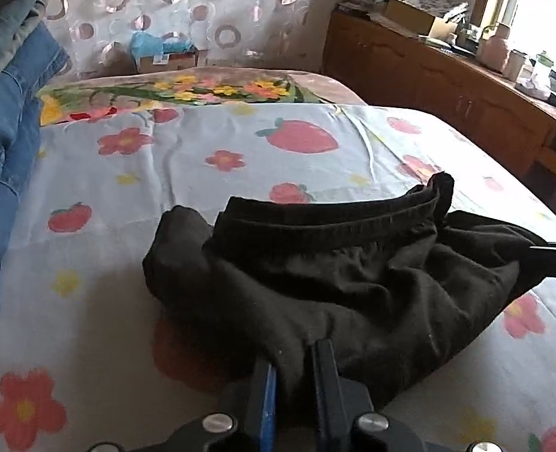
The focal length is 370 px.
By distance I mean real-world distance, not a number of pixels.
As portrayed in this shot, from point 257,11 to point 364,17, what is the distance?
604 millimetres

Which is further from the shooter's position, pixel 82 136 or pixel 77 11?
pixel 77 11

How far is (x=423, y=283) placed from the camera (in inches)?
6.09

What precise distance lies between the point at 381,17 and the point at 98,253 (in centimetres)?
201.3

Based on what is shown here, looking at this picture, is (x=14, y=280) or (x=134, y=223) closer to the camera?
(x=14, y=280)

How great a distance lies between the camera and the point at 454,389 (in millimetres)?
172

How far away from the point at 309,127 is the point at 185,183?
0.566 feet

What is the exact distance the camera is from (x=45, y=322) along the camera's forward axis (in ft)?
0.557

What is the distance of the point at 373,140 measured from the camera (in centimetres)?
40.0

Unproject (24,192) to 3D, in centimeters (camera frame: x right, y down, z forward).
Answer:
(-20.7, -3.1, 24.9)

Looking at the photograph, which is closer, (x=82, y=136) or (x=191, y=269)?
(x=191, y=269)

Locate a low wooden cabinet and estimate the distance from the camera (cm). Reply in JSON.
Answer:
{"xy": [466, 98], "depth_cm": 135.4}

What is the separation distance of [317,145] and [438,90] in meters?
1.416

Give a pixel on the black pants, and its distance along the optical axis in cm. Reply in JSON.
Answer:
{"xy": [346, 278], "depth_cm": 16.4}

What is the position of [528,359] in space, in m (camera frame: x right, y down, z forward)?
(0.167, 0.086, 0.193)

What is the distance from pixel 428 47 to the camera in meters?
1.467

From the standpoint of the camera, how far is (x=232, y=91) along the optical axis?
121.3 cm

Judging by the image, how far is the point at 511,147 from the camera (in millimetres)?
1211

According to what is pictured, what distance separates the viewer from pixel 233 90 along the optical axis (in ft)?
4.017
